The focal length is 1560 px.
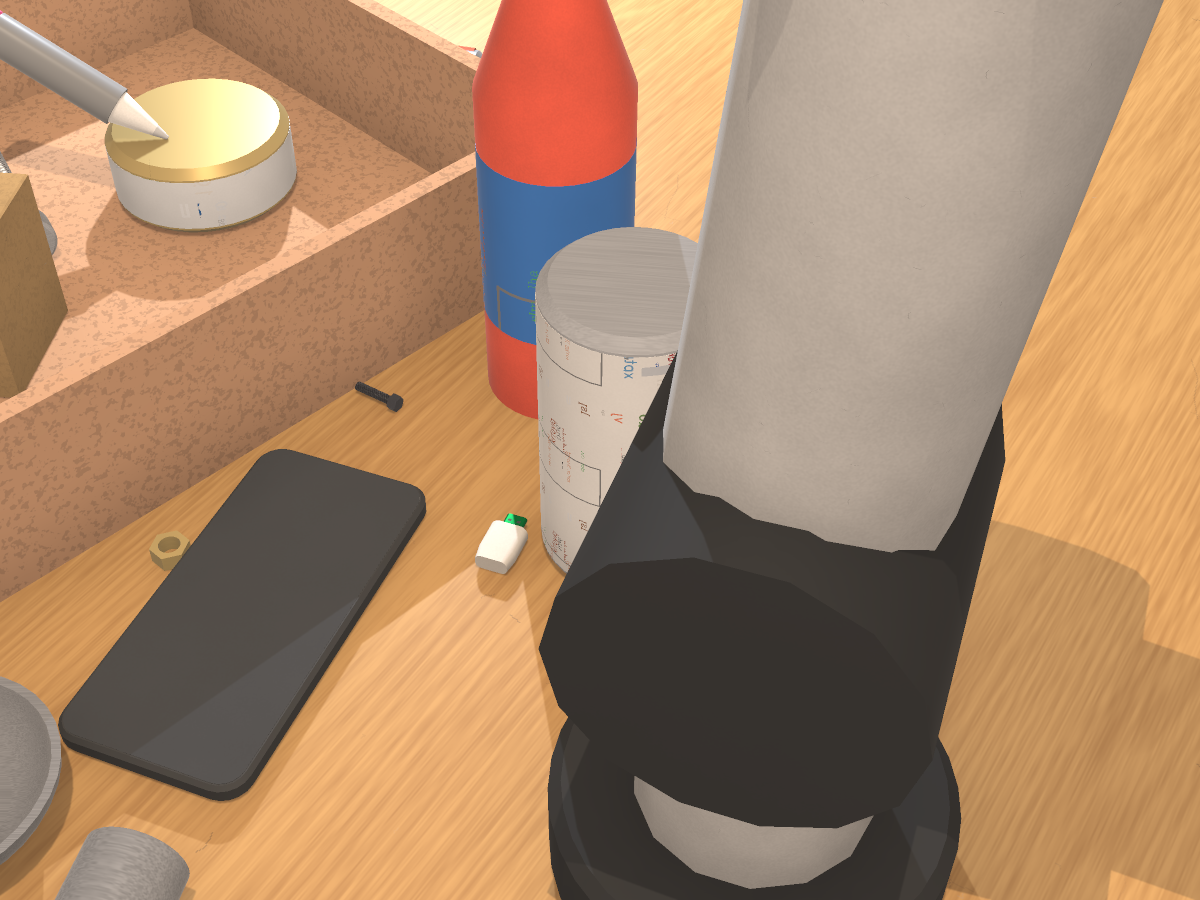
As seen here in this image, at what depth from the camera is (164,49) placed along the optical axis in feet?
2.76

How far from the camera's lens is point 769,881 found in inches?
17.50

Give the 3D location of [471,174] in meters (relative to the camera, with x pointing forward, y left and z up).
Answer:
(0.636, 0.052, 0.113)

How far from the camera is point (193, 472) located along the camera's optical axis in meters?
0.60

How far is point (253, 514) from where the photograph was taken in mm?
587

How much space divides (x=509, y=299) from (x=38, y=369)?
209 mm

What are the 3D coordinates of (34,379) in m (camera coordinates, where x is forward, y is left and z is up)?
(0.648, 0.235, 0.029)

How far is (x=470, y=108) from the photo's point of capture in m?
0.71

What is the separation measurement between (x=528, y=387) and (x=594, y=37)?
0.15 metres

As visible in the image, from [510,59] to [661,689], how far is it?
0.843 feet

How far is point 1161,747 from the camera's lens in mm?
524

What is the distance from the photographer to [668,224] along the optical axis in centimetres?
73.5

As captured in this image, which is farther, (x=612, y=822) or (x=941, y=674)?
(x=612, y=822)

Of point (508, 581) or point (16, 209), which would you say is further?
point (16, 209)

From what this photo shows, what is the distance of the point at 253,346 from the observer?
1.950 ft

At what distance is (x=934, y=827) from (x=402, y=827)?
0.548 ft

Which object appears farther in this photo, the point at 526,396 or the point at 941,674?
the point at 526,396
